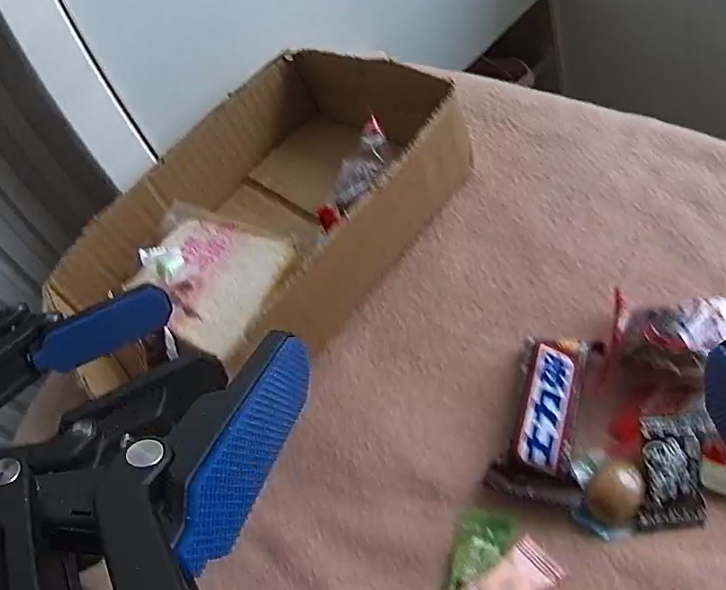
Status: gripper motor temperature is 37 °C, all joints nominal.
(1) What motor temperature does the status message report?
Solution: 37 °C
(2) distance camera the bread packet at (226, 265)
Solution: 0.301 metres
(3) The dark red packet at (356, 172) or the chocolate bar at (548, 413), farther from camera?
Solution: the dark red packet
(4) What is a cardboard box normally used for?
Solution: Storing or carrying things
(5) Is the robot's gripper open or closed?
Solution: Open
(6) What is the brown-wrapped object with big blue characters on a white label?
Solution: It is a wrapped chocolate bar.
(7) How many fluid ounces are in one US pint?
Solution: There are 16 US fluid ounces in one US pint.
